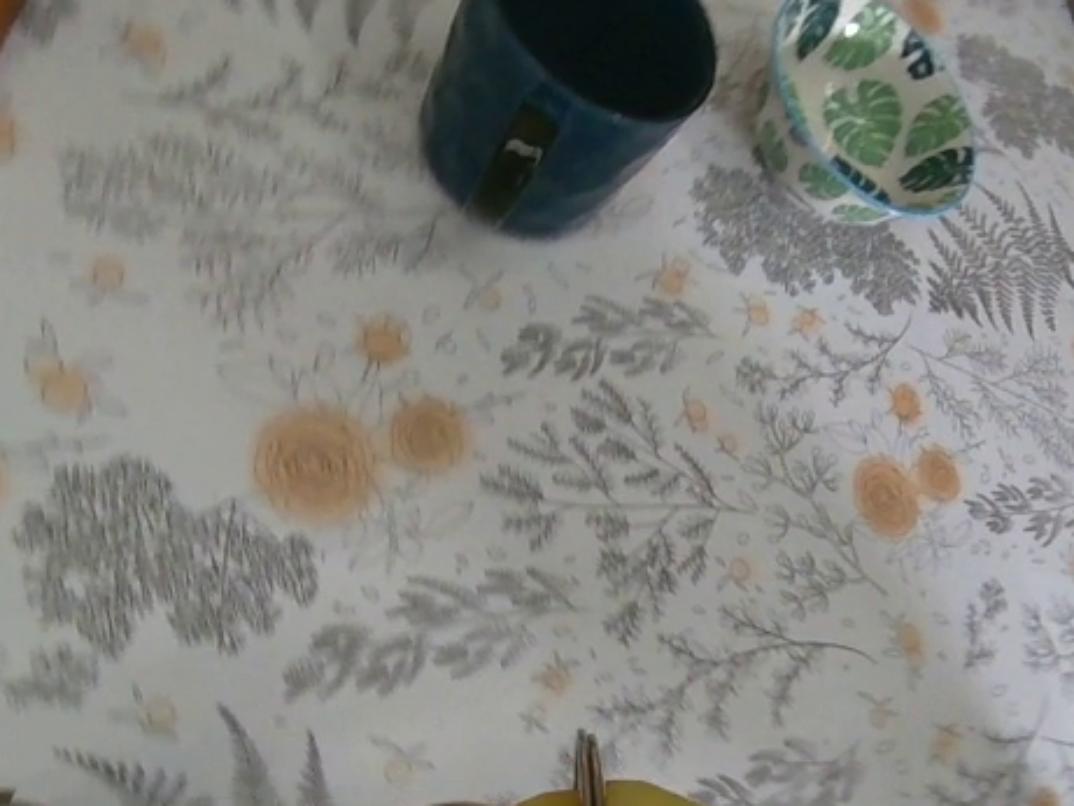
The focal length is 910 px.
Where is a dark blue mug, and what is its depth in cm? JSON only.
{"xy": [578, 59], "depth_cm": 35.4}
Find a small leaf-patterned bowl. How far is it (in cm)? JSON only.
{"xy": [863, 122], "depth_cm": 46.7}
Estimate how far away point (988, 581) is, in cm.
44.1
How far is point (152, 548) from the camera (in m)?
0.274
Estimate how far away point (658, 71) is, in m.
0.340
